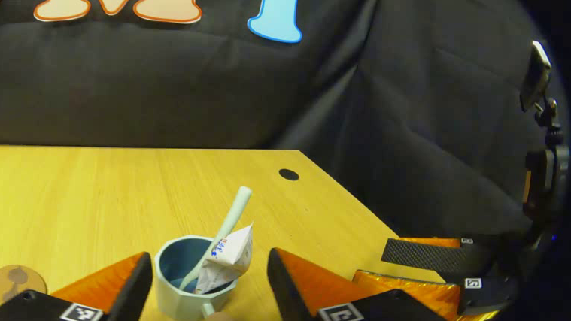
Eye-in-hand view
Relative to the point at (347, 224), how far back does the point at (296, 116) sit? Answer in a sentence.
Taking the point at (347, 224) as the reference, the point at (296, 116) is farther away by 21.7 centimeters.
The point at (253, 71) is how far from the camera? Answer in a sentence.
In camera coordinates, the point at (253, 71) has a depth of 57.6 centimeters.
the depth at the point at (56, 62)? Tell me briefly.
The scene depth at the point at (56, 62) is 27.0 centimeters.
